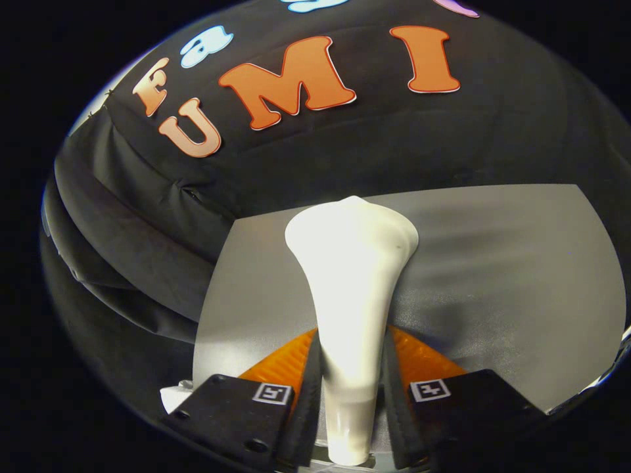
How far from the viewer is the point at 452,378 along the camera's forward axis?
2.06 inches

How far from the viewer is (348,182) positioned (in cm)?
90.2

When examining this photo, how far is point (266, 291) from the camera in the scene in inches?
9.30

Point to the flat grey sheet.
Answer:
(517, 276)

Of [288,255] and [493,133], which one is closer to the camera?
[288,255]

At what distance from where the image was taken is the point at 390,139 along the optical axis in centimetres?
67.0

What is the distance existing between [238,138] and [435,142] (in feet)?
2.533

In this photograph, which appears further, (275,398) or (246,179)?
(246,179)

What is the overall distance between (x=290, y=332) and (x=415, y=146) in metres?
0.784

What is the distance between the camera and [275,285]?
23.6 cm

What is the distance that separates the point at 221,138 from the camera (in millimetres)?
780

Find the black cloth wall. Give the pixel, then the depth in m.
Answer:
[386, 151], 0.721 m

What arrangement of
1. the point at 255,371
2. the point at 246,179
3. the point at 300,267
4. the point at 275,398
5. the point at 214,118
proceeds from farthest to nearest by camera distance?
the point at 246,179 → the point at 214,118 → the point at 300,267 → the point at 255,371 → the point at 275,398

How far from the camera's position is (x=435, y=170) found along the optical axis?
0.732m

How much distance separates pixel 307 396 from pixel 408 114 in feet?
2.611

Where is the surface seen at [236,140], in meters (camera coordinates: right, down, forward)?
(-0.352, -0.460, 0.790)

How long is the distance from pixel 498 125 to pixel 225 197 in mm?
1417

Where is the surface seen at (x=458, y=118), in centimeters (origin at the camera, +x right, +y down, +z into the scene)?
(45.8, -47.9, 50.7)

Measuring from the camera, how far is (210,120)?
26.95 inches
